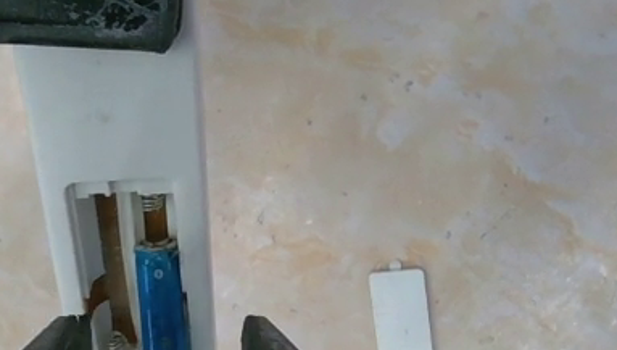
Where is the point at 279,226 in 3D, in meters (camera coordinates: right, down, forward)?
(-0.015, 0.024, 0.330)

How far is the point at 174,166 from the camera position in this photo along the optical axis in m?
0.139

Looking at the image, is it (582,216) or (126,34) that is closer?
(126,34)

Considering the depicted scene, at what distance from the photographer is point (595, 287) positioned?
31.2 centimetres

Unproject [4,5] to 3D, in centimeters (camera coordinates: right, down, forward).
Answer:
(-5.1, -2.9, 11.2)

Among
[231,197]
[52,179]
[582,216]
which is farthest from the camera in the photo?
[231,197]

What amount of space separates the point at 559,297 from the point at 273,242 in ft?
0.409

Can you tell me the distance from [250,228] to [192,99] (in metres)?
0.203

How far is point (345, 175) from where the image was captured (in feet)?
1.061

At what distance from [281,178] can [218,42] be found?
0.069 metres

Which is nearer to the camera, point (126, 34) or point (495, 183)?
point (126, 34)

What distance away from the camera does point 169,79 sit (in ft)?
0.430

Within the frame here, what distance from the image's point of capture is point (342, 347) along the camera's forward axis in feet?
1.087

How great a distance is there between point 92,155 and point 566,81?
0.226m

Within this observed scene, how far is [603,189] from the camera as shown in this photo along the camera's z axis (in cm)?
30.8

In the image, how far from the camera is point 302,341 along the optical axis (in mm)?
334

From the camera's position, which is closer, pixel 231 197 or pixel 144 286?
pixel 144 286

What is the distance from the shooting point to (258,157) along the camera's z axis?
1.078ft

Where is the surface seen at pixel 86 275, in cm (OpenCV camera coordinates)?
(-5.0, 2.2, 14.9)

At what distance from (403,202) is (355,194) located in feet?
0.070

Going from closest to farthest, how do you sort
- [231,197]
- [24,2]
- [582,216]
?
[24,2] < [582,216] < [231,197]

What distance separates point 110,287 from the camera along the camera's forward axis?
158 mm

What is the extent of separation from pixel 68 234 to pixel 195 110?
0.039m
